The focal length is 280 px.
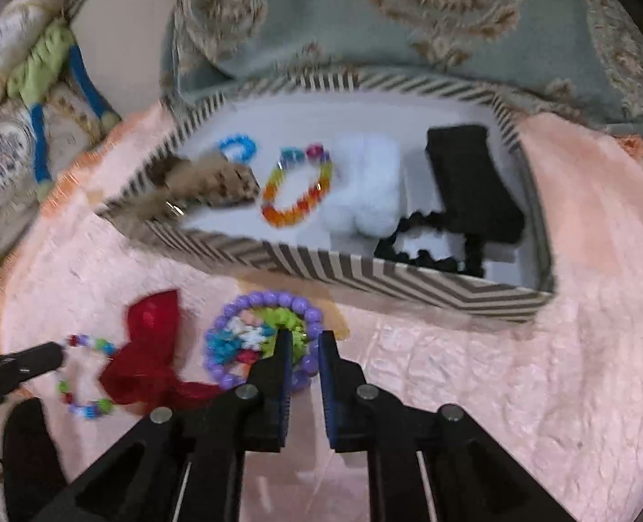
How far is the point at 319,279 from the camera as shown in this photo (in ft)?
0.51

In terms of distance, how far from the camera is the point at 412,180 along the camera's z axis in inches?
7.50

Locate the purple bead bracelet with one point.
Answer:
(264, 340)

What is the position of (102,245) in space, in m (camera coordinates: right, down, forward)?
(-0.224, -0.017, 0.219)

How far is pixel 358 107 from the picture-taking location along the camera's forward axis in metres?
0.26

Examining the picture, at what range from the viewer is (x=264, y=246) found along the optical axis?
0.14 meters

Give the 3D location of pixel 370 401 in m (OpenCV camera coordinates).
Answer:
(0.015, 0.042, 0.074)

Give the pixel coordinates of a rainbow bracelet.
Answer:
(297, 186)

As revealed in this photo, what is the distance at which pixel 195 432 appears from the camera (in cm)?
6.0

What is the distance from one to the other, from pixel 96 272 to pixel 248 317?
18.1cm

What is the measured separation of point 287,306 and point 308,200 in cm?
8.2

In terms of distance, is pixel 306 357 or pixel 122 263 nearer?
pixel 306 357

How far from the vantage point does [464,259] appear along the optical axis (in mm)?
147

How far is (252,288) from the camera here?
6.47 inches

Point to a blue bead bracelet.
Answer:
(237, 147)

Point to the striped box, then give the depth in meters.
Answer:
(358, 269), 0.128 meters

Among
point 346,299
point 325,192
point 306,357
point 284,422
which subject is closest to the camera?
point 284,422

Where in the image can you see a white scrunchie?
(368, 188)

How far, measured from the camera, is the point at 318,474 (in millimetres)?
97

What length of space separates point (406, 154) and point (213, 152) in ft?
0.52

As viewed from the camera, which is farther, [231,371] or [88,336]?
[88,336]

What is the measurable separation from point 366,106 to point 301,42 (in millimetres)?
152
